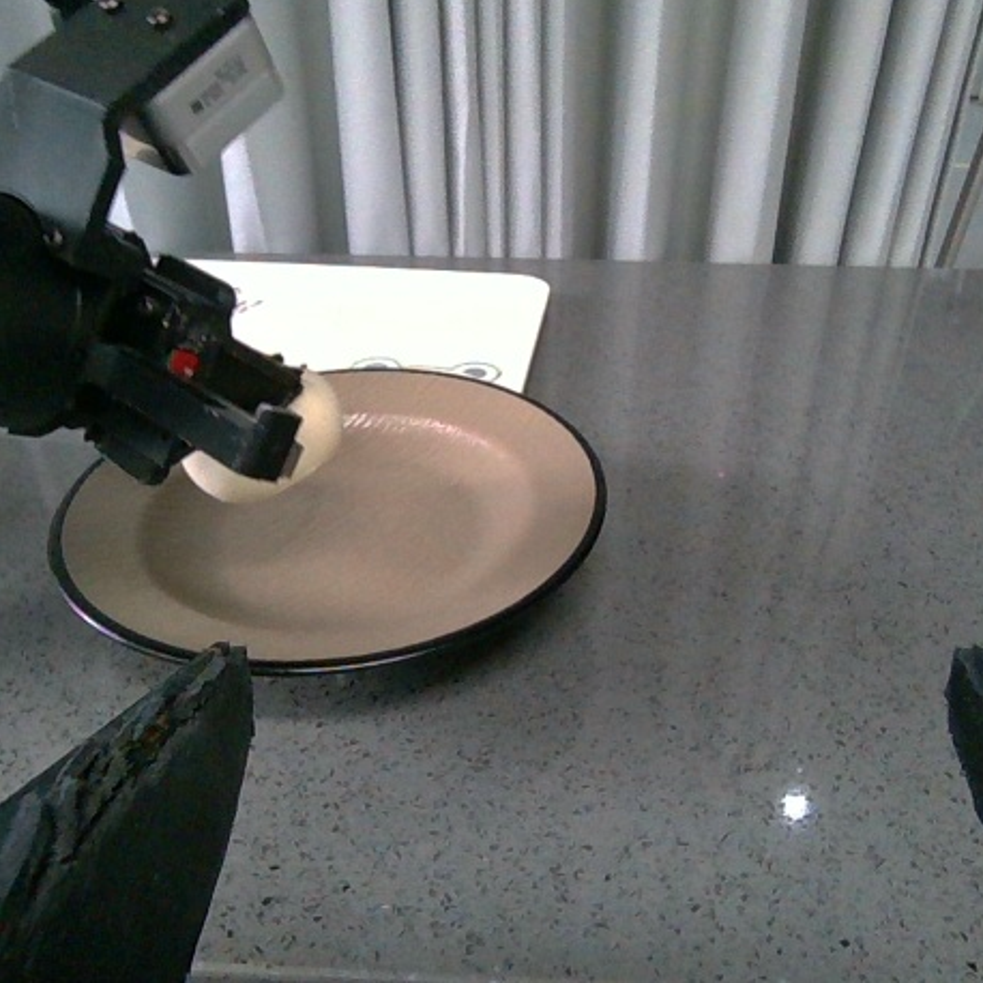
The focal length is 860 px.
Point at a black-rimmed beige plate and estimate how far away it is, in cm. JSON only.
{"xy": [453, 509], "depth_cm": 39.0}
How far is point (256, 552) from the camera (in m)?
0.372
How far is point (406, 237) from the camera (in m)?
0.786
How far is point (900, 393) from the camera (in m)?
0.547
